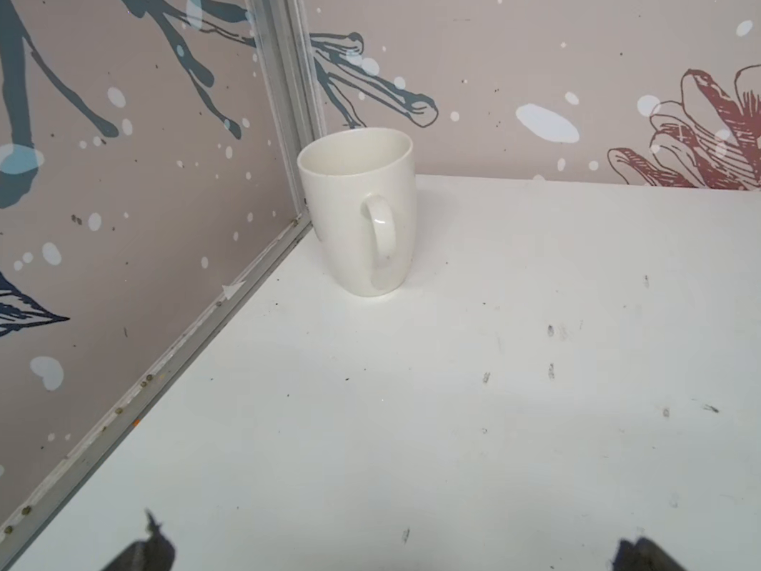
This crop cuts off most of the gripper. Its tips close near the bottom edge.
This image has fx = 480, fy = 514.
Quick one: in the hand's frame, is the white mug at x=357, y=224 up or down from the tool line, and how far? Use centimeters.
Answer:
Down by 2.2 centimeters.
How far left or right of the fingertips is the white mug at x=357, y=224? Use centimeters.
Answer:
Left by 2.0 centimeters.
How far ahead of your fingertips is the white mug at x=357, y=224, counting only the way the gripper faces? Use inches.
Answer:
9.6 inches.
